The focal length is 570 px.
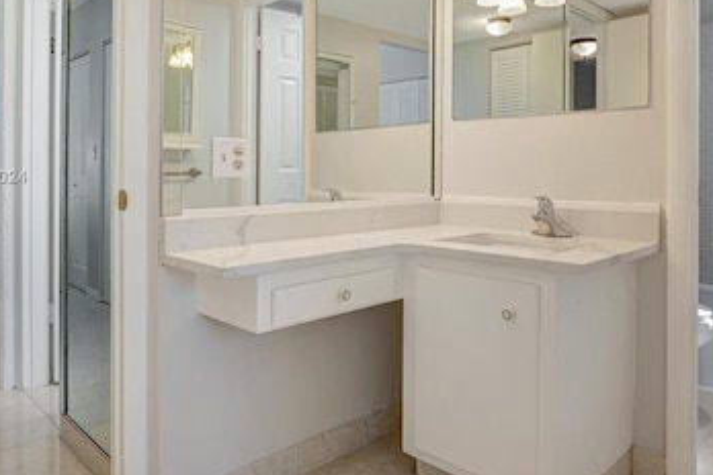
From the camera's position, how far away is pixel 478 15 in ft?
7.70

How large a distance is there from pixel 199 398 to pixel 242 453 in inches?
10.2

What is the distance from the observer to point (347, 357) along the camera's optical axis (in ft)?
7.47

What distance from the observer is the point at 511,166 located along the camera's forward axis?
2278 millimetres

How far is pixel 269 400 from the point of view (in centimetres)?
204

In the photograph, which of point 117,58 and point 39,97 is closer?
point 117,58

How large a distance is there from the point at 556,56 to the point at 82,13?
6.01 feet

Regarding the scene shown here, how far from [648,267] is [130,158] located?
67.3 inches

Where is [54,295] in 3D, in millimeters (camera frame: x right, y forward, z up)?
(-1478, 3077, -268)

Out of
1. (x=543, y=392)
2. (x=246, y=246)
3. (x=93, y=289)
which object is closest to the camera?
(x=543, y=392)

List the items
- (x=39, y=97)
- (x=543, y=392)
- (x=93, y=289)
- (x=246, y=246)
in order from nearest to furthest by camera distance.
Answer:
1. (x=543, y=392)
2. (x=246, y=246)
3. (x=93, y=289)
4. (x=39, y=97)

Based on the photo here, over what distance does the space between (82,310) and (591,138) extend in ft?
6.75

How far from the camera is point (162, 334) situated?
1793mm

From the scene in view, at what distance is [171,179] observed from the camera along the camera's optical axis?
1796 millimetres

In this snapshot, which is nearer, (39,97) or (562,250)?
(562,250)

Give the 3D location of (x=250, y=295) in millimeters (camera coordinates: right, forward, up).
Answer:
(-279, 1634, -151)

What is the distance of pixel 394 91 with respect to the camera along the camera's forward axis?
2.49 meters

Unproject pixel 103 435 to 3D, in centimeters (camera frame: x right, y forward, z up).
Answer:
(-88, 224, -69)

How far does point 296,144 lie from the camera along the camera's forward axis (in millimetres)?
2164

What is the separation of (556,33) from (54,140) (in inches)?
96.0

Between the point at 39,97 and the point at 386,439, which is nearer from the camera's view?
the point at 386,439

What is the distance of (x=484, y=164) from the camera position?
238 centimetres

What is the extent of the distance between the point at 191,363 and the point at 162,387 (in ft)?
0.33
